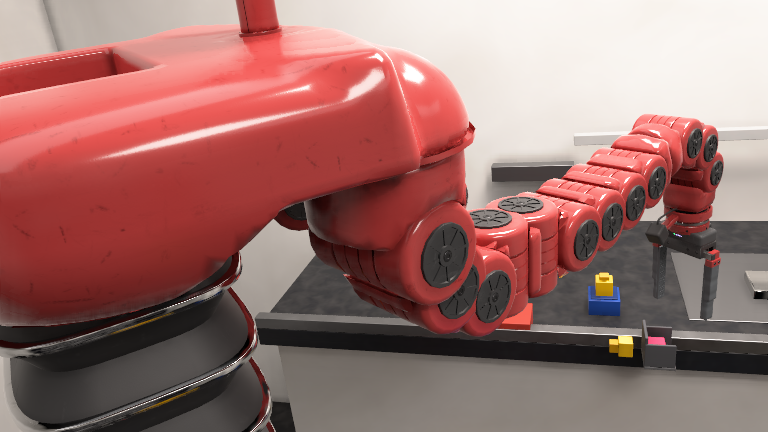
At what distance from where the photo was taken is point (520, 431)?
5.305ft

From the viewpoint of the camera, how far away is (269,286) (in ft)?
8.304

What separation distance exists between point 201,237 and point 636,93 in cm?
175.8

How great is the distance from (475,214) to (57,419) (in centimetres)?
43.1

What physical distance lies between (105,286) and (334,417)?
1464mm

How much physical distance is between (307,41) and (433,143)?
13.6 cm

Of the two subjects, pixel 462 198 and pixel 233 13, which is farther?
pixel 233 13

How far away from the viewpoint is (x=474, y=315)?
24.35 inches

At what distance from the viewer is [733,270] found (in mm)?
1630

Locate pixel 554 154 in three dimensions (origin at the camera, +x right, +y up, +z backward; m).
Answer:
(0.533, 0.192, -2.029)

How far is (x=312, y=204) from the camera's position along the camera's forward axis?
1.759ft

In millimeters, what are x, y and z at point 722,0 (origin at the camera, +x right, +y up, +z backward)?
(909, 578, -1744)

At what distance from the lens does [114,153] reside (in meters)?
0.365

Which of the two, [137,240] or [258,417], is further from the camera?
[258,417]

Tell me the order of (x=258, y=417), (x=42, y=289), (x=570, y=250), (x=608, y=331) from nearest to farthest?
(x=42, y=289) < (x=258, y=417) < (x=570, y=250) < (x=608, y=331)

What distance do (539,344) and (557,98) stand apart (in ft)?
2.754

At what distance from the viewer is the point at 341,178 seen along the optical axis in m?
0.434

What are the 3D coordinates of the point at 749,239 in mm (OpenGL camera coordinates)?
(1000, -64, -1778)

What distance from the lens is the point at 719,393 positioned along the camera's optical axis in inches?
56.39

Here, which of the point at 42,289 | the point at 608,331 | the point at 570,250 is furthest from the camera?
the point at 608,331

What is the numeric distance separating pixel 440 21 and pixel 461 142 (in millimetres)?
1526

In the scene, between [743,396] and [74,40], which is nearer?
[743,396]

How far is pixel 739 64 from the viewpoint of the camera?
1.793 m
